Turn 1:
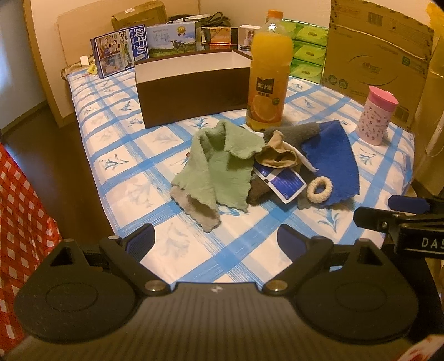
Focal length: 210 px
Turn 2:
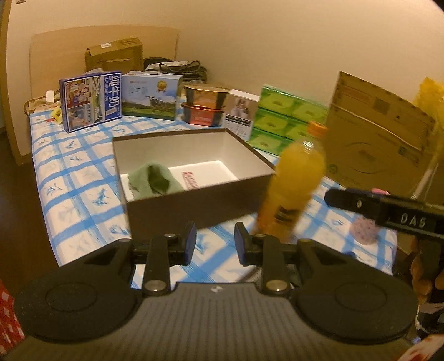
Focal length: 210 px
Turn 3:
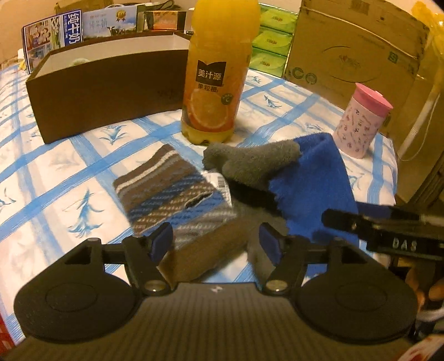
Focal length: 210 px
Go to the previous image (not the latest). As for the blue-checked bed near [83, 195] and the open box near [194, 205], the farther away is the blue-checked bed.
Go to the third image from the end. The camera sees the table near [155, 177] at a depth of thirty-six centimetres.
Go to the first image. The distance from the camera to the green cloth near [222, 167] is thirty-four centimetres.
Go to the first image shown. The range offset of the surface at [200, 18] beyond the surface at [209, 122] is eighty-six centimetres.
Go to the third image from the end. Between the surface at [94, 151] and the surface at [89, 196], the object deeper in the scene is the surface at [89, 196].
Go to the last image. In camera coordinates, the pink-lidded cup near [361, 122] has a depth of thirty-two centimetres.
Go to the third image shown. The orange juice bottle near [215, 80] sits twenty-four centimetres from the camera.
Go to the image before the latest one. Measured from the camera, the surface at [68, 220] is thirty-seven centimetres away.
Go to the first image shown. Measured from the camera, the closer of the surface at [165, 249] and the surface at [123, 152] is the surface at [165, 249].
